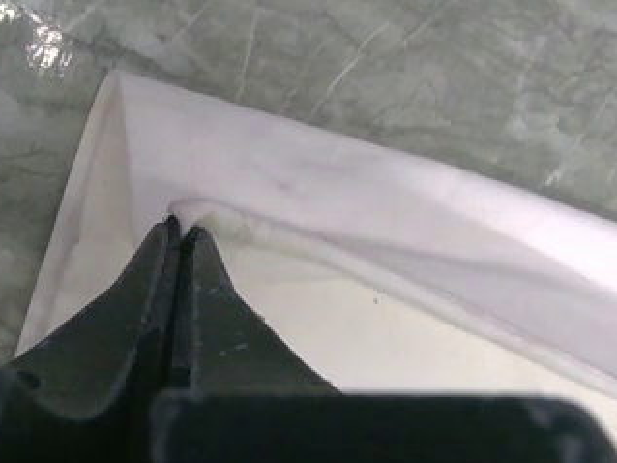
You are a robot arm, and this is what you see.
Please identify which of pixel (279, 0) and pixel (571, 301) is nearest the camera. Answer in a sentence.
=> Pixel (279, 0) is in front.
Of pixel (221, 47) and pixel (548, 276), which lies nearer to the camera? Tell me briefly.
=> Pixel (221, 47), I think.
How far back from the lens is pixel (364, 18)? Tell me briefly.
=> Around 24.7 centimetres.
From the camera, how far is pixel (58, 24)? Answer in a sentence.
=> It's roughly 20.8 centimetres from the lens.
Checking: how far is pixel (387, 66) from my camera right now? Answer in a sentence.
=> It's 25.4 centimetres away.
